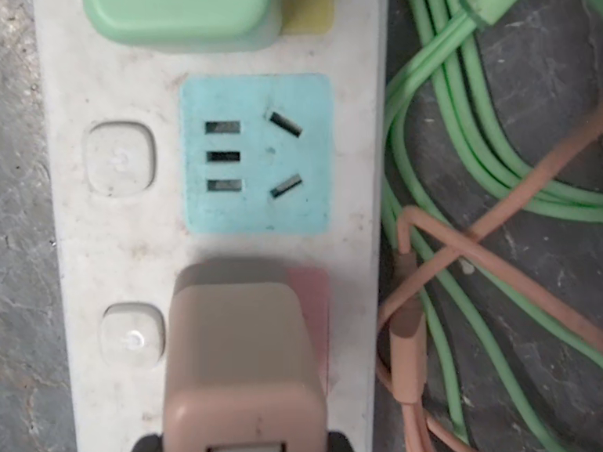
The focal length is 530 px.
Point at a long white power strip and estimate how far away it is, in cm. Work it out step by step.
Pixel: (114, 91)
Edge pixels: (47, 127), (381, 127)
Apparent size = 381 − 47 = 334 px
Physical size ≈ 7.6 cm
Depth = focal length × physical size ÷ apparent size = 530 × 7.6 ÷ 334 = 12.1 cm
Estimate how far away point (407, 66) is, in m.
0.134
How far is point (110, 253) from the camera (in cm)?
12.6
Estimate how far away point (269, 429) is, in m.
0.080
